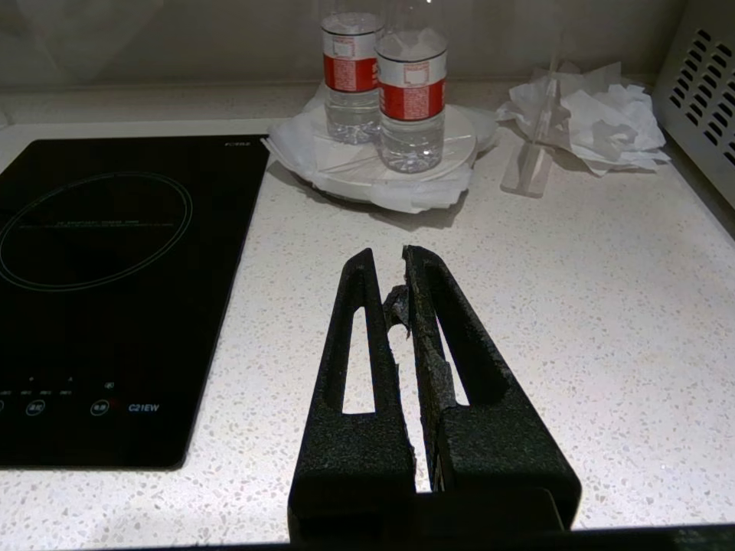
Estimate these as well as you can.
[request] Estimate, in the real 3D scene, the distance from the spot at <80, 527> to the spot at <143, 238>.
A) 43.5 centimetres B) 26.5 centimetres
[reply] B
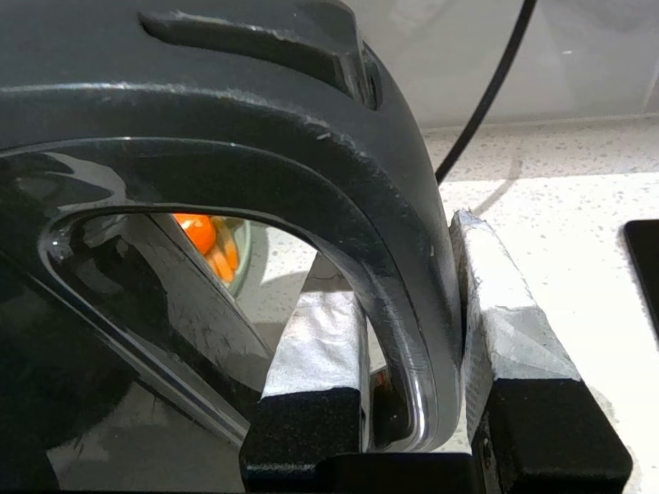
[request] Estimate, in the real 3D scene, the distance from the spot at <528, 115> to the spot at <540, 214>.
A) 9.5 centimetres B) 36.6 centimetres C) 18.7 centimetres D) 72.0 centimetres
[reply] A
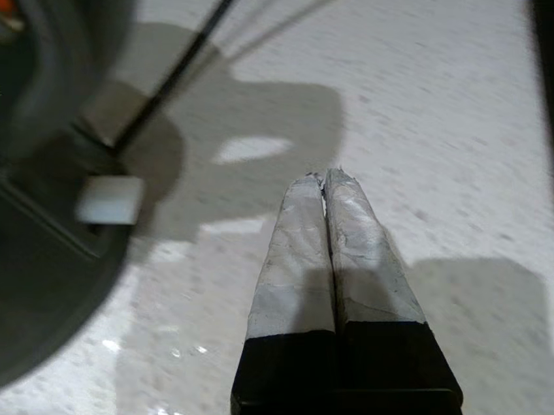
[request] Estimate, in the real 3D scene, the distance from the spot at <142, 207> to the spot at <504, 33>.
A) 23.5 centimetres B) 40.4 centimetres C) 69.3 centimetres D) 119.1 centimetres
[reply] A
